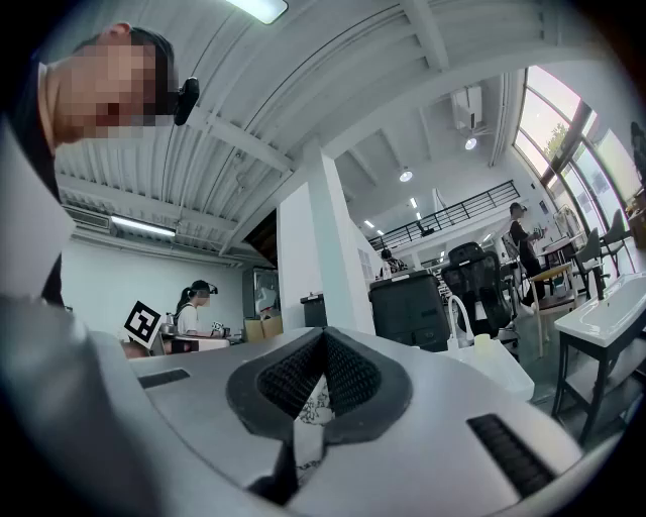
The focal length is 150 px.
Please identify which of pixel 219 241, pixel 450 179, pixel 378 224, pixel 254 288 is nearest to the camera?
pixel 254 288

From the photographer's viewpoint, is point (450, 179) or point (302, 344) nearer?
point (302, 344)

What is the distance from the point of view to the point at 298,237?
2062 mm

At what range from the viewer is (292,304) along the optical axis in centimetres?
164.4

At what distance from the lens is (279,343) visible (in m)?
0.080

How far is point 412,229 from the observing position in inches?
225.07

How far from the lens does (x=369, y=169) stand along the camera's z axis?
5.213 meters

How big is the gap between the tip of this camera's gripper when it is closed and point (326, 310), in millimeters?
919

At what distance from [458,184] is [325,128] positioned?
5912 millimetres

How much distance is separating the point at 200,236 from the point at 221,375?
3.815 meters

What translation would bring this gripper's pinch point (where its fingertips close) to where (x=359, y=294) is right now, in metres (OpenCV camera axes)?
(0.239, 0.212, 0.848)

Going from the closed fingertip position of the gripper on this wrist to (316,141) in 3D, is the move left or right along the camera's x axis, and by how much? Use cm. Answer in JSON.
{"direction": "left", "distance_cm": 7.3}

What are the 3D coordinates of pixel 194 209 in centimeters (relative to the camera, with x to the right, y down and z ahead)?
(-224.3, -75.9, 212.1)

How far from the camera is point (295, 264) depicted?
1.884m

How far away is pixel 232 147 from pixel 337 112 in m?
1.222

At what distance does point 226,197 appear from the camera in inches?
81.54

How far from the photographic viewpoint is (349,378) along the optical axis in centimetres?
7.2

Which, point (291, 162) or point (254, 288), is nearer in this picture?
point (291, 162)

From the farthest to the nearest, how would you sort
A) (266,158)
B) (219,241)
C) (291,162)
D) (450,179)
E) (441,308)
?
(450,179)
(219,241)
(291,162)
(266,158)
(441,308)

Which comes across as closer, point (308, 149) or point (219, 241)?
point (308, 149)

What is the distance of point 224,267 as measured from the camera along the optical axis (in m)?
3.416

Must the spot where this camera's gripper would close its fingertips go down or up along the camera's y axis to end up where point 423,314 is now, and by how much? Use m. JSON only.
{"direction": "down", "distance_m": 0.389}

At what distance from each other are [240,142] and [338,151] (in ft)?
3.336

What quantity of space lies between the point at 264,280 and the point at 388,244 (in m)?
5.449

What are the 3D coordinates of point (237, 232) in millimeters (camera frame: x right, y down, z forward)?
(-1641, -393, 2668)

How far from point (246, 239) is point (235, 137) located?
2.161m

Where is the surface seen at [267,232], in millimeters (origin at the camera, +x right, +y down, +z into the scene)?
(-1083, -400, 2839)
